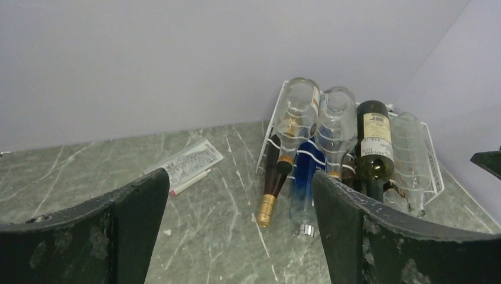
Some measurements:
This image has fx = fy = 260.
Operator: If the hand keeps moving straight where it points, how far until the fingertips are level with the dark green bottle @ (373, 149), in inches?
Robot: 9.1 inches
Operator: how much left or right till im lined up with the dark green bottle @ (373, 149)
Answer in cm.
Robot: right by 24.8 centimetres
